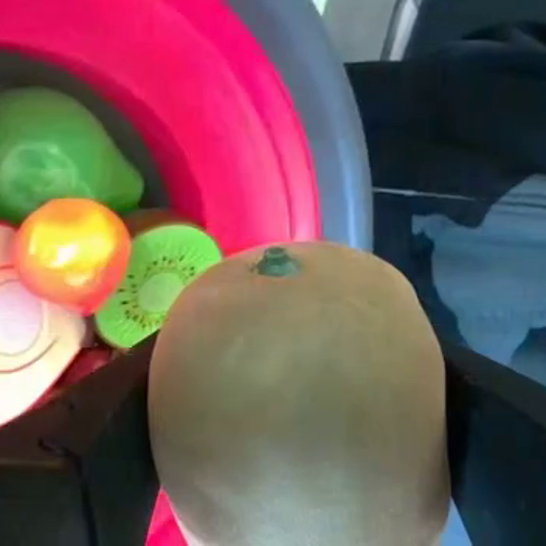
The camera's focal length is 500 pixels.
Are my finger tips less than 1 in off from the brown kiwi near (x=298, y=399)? no
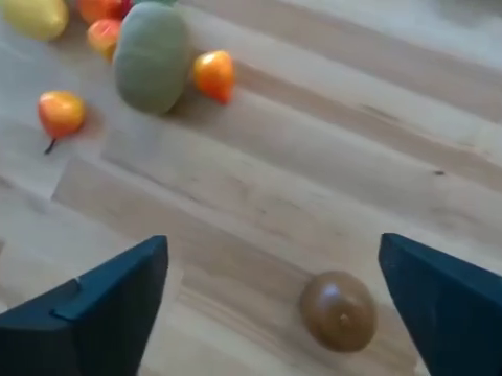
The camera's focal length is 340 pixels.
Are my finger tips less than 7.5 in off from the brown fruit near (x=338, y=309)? yes
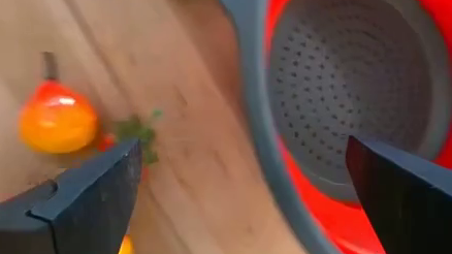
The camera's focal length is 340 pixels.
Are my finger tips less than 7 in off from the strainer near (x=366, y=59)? yes
